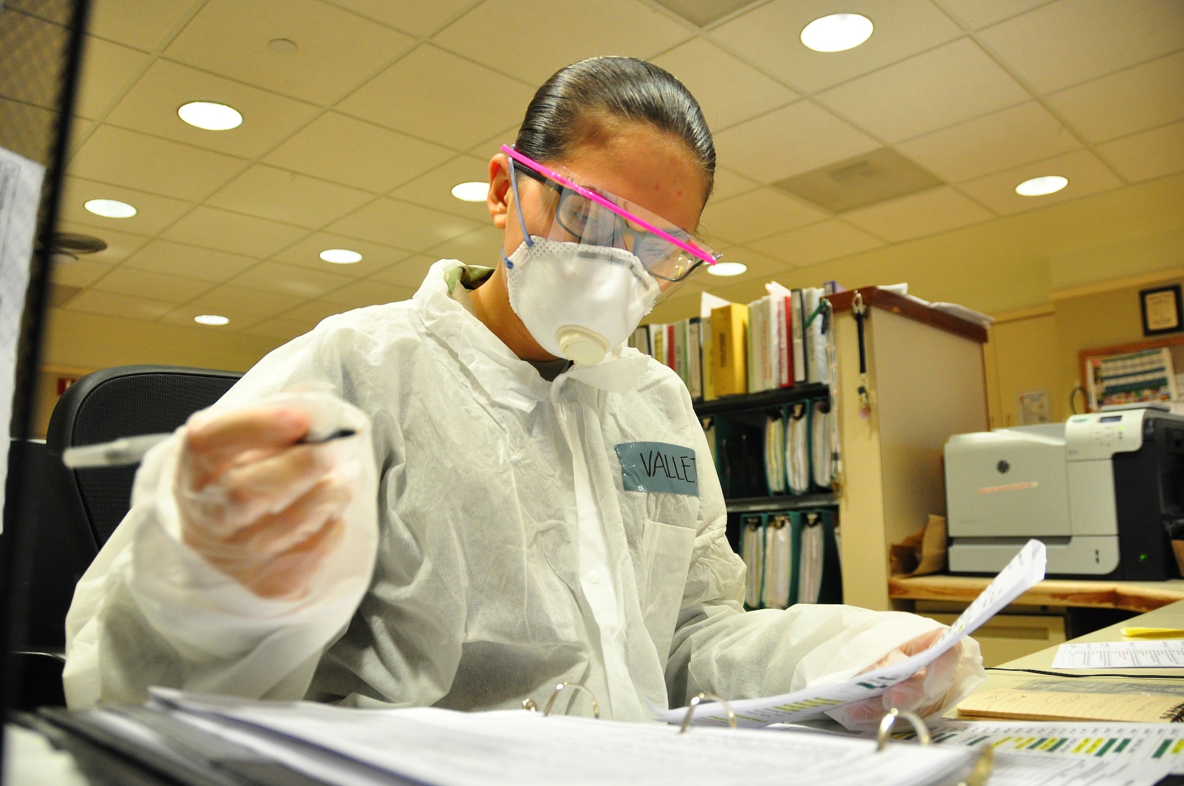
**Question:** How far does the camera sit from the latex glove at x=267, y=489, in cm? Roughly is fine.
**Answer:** The latex glove at x=267, y=489 appears at a camera distance of 51 centimetres.

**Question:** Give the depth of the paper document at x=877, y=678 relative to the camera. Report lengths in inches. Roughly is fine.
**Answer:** The camera sees the paper document at x=877, y=678 at a depth of 24 inches.

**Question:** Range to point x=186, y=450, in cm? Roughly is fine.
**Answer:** Point x=186, y=450 sits 51 centimetres from the camera.

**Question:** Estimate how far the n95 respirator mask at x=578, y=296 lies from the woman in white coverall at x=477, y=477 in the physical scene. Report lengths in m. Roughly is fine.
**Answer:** Measured in 3D, the distance from the woman in white coverall at x=477, y=477 to the n95 respirator mask at x=578, y=296 is 0.18 metres.

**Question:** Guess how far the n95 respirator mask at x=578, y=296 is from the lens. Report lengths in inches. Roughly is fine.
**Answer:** Looking through the camera, the n95 respirator mask at x=578, y=296 is about 36 inches away.

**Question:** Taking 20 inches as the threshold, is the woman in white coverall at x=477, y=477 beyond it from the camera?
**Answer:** yes

